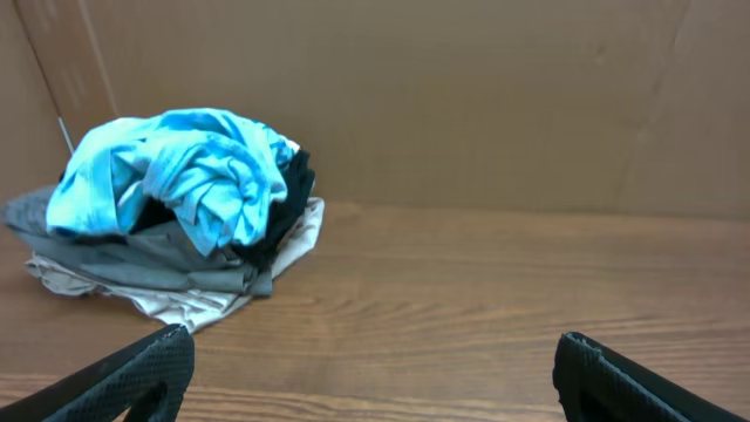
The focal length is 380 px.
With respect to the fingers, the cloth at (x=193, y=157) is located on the left.
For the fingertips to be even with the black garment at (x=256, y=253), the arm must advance 26.4 centimeters.
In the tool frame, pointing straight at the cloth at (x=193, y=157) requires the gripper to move down.
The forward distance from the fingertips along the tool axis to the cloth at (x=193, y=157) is 26.1 centimeters.
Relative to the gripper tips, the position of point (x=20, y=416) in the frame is lower.
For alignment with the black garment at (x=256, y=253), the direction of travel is left.
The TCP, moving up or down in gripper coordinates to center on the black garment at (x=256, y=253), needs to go 14.0 centimeters down.
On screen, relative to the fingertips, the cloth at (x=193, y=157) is higher.
